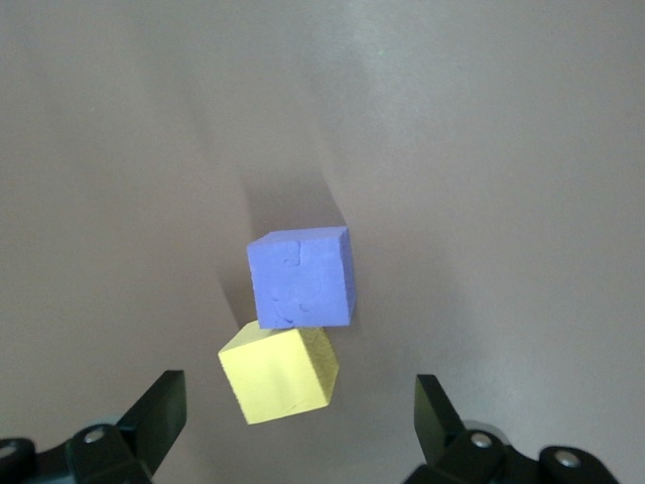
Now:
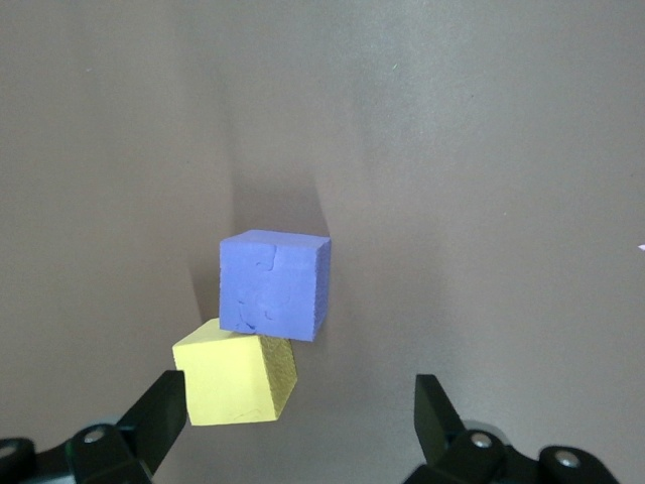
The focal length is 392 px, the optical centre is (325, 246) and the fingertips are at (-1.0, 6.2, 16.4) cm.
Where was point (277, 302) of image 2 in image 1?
[310, 293]
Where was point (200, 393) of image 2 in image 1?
[250, 392]
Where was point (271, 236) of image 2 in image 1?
[292, 234]
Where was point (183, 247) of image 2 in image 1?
[210, 258]
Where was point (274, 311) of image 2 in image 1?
[308, 302]
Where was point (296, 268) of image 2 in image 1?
[322, 258]
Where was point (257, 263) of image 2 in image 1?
[285, 260]
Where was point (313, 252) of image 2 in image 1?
[336, 240]
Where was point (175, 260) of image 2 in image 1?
[202, 270]
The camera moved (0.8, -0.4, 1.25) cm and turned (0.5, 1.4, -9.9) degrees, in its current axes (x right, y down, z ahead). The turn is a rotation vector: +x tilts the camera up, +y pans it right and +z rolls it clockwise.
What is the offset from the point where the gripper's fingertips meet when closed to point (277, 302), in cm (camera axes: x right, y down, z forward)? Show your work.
Match in image 1: (310, 293)
Lens distortion: small
With the camera's turn undone = (310, 293) rotated by (-0.5, -1.4, 9.9) degrees = (292, 292)
Disparity in x = 292 - 277 = 15 px
Pixels from centre = 292 - 325 = -33 px
Depth = (focal length · move right - pixels from centre · move ahead) / disparity = (392 · 0.8 - (-33) · 1.25) / 15 = (313.6 - (-41.25)) / 15 = 354.85 / 15 = 23.7 cm
Right of the camera = (x - centre x) · depth / focal length = (277 - 325) · 23.7 / 392 = -2.9 cm
Down from the camera = (y - centre y) · depth / focal length = (302 - 246) · 23.7 / 392 = 3.4 cm
Offset = (right, down, depth) - fingertips = (-2.9, 3.4, 23.7) - (-1.0, 6.2, 16.4) = (-1.9, -2.8, 7.3) cm
Between the fingers? no
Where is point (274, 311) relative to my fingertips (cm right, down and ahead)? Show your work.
Match in image 1: (308, 302)
Lens distortion: small
With the camera's turn undone = (308, 302) rotated by (-0.5, -1.4, 9.9) degrees = (289, 301)
Disparity in x = 289 - 274 = 15 px
Pixels from centre = 289 - 325 = -36 px
Depth = (focal length · move right - pixels from centre · move ahead) / disparity = (392 · 0.8 - (-36) · 1.25) / 15 = (313.6 - (-45)) / 15 = 358.6 / 15 = 23.9 cm
Right of the camera = (x - centre x) · depth / focal length = (274 - 325) · 23.9 / 392 = -3.1 cm
Down from the camera = (y - centre y) · depth / focal length = (311 - 246) · 23.9 / 392 = 4.0 cm
Offset = (right, down, depth) - fingertips = (-3.1, 4.0, 23.9) - (-1.0, 6.2, 16.4) = (-2.1, -2.2, 7.5) cm
Between the fingers? no
